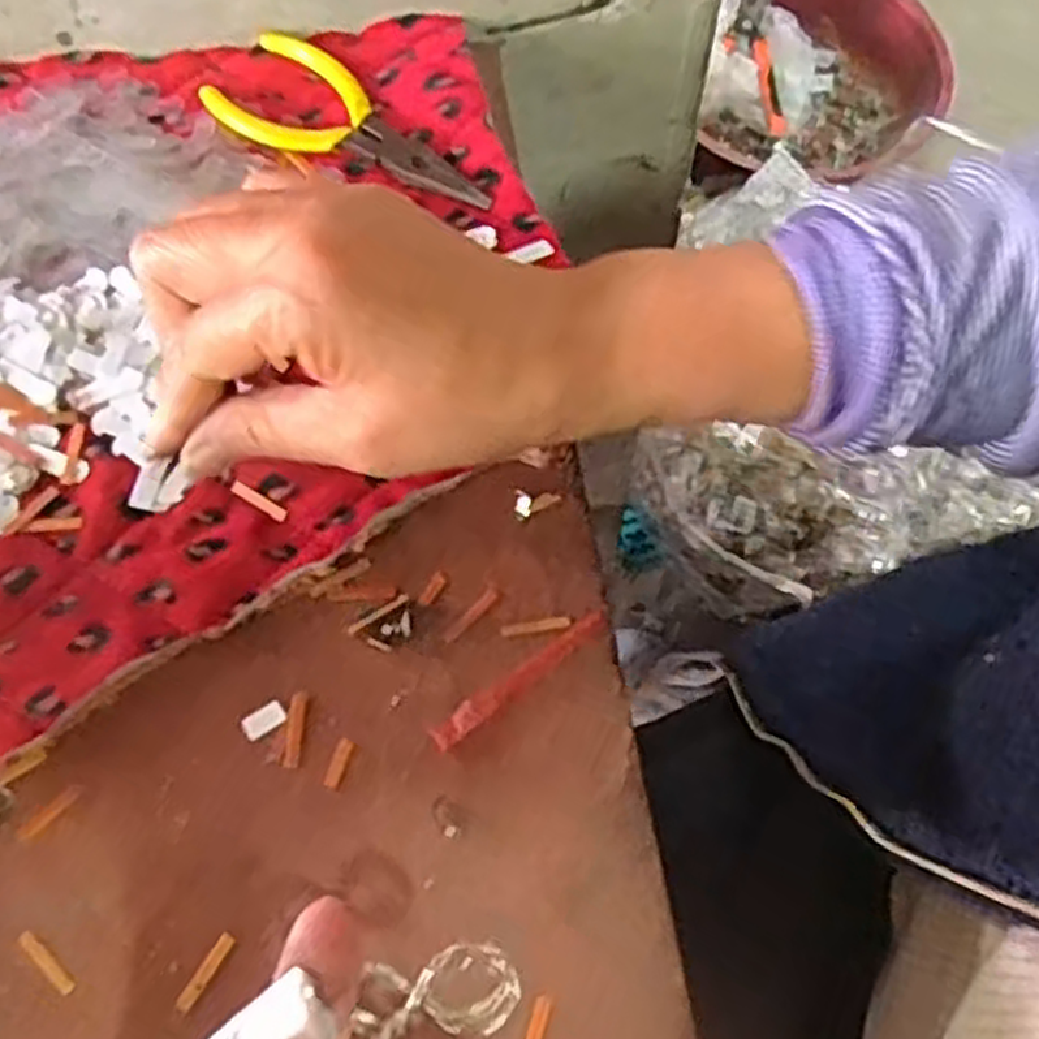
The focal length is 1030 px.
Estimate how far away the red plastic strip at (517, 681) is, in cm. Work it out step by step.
Edges: (434, 744), (602, 612)
Real size ≈ 6.7 cm
Size in pixels = √((602 - 434)² + (744 - 612)²) = 214 px
Depth = focal length · real size / size in pixels = 1030 · 6.7 / 214 = 32.2 cm
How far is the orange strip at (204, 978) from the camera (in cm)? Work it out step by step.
Edges: (232, 934), (178, 1012)
Real size ≈ 2.7 cm
Size in pixels = √((232 - 178)² + (1012 - 934)²) = 95 px
Depth = focal length · real size / size in pixels = 1030 · 2.7 / 95 = 29.3 cm
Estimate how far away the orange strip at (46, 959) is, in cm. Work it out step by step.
Edges: (22, 933), (71, 993)
Real size ≈ 2.2 cm
Size in pixels = √((71 - 22)² + (993 - 933)²) = 77 px
Depth = focal length · real size / size in pixels = 1030 · 2.2 / 77 = 29.4 cm
